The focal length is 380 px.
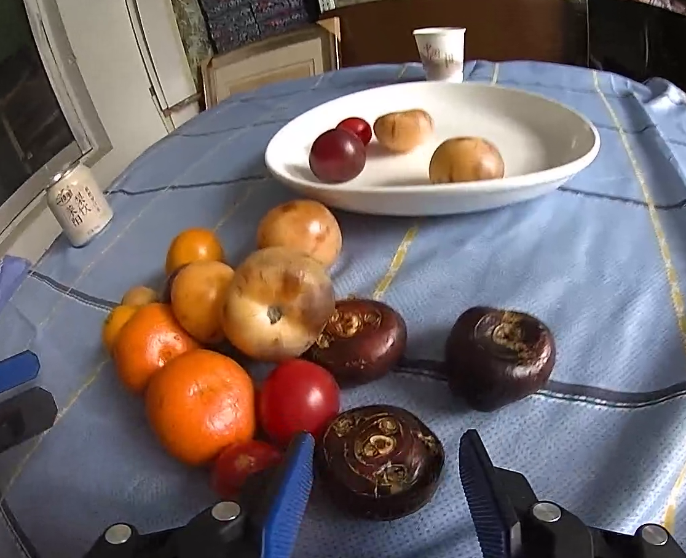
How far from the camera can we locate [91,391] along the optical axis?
189 mm

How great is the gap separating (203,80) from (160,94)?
227mm

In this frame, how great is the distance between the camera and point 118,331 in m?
0.172

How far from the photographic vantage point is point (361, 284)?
0.199 m

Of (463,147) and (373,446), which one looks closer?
(373,446)

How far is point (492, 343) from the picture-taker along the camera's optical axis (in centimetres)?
12.9

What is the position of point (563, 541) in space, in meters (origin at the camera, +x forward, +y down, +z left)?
(0.051, 0.050, -0.042)

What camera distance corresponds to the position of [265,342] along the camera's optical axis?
0.135m

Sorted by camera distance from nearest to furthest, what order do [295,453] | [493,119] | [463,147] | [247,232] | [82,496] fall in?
[295,453] → [82,496] → [463,147] → [247,232] → [493,119]

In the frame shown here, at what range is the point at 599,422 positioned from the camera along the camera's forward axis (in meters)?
0.112

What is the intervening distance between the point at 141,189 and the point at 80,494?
0.400 meters

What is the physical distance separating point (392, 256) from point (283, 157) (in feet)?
0.447

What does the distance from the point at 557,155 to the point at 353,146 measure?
6.02 inches

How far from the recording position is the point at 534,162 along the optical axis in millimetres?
255

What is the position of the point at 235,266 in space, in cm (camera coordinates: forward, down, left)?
(24.2, -1.0, 7.0)

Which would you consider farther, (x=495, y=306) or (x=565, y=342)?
(x=495, y=306)

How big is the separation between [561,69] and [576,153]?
15.22 inches

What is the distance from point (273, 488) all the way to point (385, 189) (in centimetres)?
15.0

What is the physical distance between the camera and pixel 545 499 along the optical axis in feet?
0.316

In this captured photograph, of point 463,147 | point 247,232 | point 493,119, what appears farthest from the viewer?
point 493,119

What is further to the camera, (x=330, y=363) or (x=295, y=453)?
(x=330, y=363)

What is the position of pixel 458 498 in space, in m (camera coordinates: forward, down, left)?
(0.107, 0.073, -0.038)

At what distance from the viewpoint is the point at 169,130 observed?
144.7 cm
